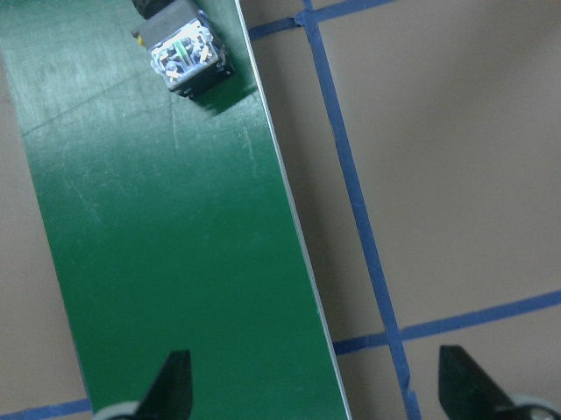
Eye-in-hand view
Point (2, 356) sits 0.328m from the camera.
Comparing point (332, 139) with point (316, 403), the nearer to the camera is point (316, 403).
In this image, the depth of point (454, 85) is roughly 0.291m.
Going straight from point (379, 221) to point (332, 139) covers 0.070m.
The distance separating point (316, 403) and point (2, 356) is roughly 0.267m.
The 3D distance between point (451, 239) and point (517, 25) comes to 0.159m.
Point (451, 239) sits 0.292m from the camera.
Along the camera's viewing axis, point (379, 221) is 0.297m out.
